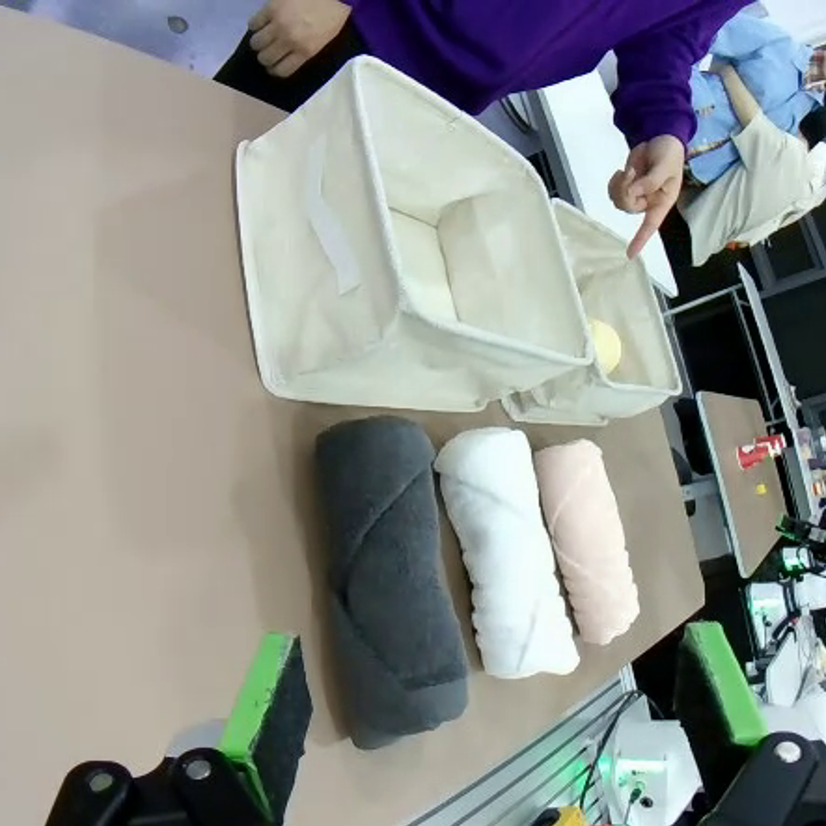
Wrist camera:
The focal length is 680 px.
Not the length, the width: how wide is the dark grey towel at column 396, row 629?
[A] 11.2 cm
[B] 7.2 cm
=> B
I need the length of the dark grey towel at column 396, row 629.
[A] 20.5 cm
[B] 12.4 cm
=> A
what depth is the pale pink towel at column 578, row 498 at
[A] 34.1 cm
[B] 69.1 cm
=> B
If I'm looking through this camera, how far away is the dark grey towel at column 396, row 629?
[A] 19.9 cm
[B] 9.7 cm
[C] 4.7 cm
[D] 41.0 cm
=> D
